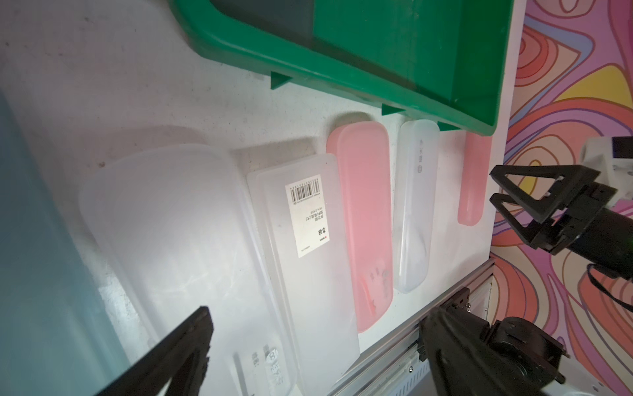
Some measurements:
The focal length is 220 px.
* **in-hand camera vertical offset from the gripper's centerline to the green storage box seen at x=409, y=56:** Up by 11 cm.
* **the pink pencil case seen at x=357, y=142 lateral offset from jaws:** Right by 4 cm.
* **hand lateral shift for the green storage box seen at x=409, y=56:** Right by 11 cm.
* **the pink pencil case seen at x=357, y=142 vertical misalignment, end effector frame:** Up by 4 cm.
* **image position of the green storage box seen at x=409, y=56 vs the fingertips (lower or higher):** Higher.
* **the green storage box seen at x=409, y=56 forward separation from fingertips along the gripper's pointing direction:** 24 cm.
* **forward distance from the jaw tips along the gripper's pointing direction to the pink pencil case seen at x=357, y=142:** 14 cm.
